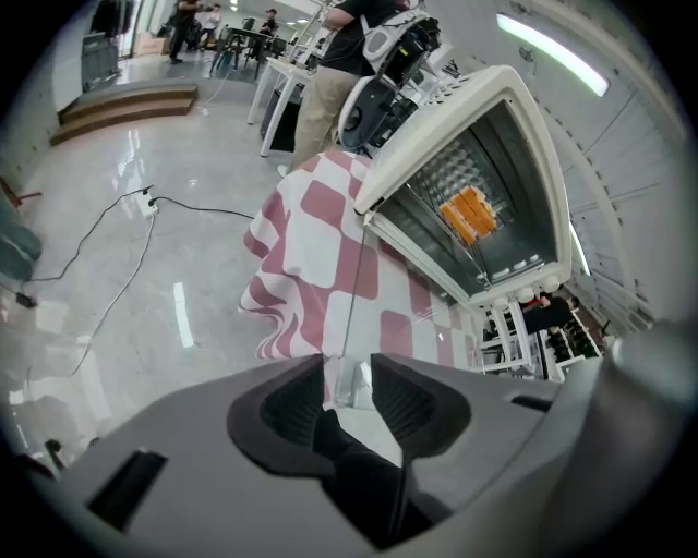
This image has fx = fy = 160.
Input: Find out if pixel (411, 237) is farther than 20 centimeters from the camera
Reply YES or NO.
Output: YES
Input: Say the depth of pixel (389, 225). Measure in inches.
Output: About 9.6 inches from the camera.
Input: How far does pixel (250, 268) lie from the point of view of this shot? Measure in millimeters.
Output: The depth is 769 millimeters.
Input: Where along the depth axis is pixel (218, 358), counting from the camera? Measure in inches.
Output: Its depth is about 21.3 inches.
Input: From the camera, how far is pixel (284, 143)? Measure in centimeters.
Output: Maybe 123.6 centimeters.
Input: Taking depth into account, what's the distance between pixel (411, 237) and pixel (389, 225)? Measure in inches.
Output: Just about 1.8 inches.
